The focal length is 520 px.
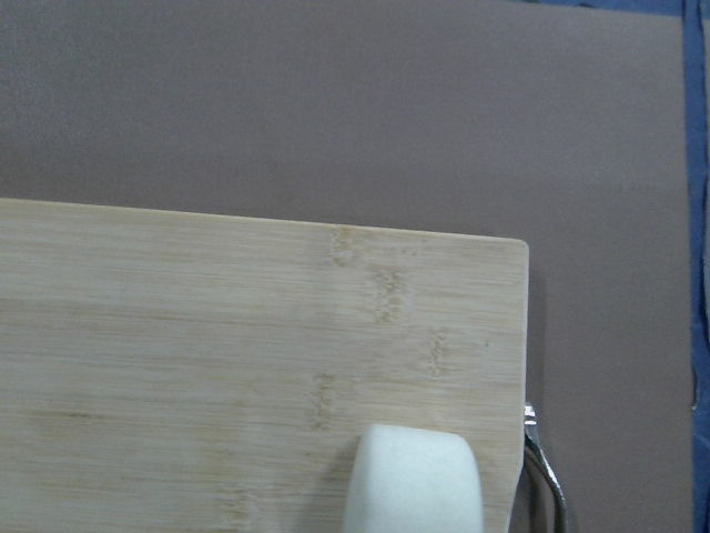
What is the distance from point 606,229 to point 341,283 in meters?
0.112

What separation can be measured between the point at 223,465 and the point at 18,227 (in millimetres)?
112

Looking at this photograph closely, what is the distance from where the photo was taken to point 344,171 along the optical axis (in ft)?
0.682

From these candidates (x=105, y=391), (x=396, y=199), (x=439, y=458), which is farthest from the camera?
(x=396, y=199)

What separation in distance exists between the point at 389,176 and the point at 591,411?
12.2 cm

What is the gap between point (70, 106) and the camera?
0.205m

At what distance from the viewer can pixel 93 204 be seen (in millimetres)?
188

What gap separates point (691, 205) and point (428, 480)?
6.31 inches

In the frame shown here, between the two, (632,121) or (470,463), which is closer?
(470,463)

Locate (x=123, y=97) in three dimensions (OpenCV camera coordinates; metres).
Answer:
(-0.093, -0.069, 0.207)

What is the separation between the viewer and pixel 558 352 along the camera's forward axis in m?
0.204

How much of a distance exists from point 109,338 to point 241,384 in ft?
0.161

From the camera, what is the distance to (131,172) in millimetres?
203

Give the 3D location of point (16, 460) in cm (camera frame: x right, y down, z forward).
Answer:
(-11.6, 6.5, 17.5)

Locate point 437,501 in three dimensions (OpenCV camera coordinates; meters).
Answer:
(0.023, 0.066, 0.147)

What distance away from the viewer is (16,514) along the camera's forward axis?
174 mm

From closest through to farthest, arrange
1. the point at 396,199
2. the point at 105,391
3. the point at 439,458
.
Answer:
the point at 439,458
the point at 105,391
the point at 396,199

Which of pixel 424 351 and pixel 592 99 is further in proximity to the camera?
pixel 592 99

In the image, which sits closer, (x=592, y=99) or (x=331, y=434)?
(x=331, y=434)

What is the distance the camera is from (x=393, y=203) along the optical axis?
0.680ft

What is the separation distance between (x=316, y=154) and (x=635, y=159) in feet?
0.435

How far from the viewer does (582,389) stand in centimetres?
20.2

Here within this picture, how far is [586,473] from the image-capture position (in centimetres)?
19.8
